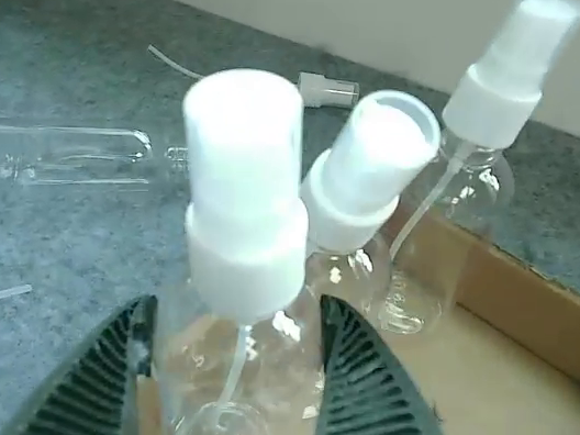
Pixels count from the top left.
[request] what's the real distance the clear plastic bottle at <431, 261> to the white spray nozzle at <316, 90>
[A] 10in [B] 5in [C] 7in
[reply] C
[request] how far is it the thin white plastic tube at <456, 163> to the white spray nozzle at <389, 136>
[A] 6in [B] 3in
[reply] B
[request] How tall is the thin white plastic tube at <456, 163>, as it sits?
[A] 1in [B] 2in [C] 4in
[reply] C
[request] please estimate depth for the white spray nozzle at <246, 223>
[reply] 3in
